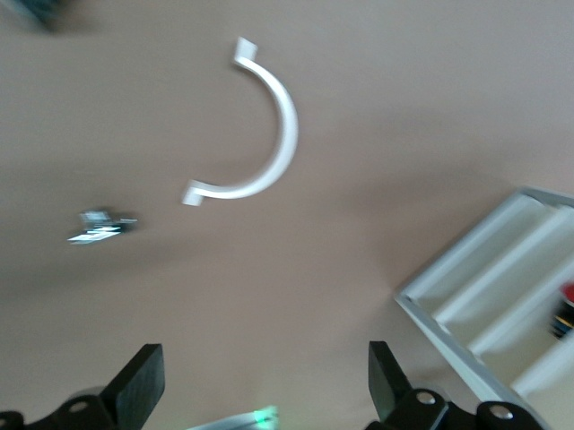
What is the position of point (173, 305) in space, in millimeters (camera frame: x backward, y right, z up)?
(-472, -158, -119)

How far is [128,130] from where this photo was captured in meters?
0.386

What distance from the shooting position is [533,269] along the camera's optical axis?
49.5 centimetres

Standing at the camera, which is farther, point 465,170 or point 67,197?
point 465,170

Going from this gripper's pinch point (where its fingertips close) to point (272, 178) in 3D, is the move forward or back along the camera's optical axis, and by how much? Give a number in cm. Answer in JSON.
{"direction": "forward", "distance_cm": 26.5}

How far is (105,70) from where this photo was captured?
14.21 inches

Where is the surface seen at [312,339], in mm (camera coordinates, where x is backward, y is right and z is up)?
(-556, 36, -194)

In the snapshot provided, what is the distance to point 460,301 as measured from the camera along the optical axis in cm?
49.2

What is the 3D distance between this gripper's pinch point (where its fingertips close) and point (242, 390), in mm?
449

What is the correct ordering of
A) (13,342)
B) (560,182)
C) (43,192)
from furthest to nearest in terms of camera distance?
(560,182)
(13,342)
(43,192)

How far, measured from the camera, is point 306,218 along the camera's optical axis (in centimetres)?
48.0

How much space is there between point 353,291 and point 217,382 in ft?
0.836

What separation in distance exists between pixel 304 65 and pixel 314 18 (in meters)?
0.052

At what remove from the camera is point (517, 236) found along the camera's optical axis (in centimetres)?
54.3

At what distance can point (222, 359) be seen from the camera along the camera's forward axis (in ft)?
1.717

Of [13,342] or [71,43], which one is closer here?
[71,43]

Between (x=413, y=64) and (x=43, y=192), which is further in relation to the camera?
(x=413, y=64)

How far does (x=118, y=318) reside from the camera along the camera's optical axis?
0.458 metres

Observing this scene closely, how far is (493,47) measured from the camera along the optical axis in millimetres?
466

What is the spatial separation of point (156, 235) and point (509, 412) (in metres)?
0.410

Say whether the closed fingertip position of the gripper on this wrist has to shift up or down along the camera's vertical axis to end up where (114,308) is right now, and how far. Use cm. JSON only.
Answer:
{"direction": "down", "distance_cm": 5.5}

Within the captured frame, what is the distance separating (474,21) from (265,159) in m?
0.325

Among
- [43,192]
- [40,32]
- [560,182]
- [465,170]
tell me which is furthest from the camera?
[560,182]

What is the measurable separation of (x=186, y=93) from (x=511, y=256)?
19.03 inches

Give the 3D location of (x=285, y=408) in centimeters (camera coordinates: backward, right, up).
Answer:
(-59.2, -0.7, -32.5)

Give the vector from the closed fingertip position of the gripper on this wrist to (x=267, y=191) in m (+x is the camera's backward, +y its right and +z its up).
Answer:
(-0.288, -0.018, 0.098)

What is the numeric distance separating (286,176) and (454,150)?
0.254m
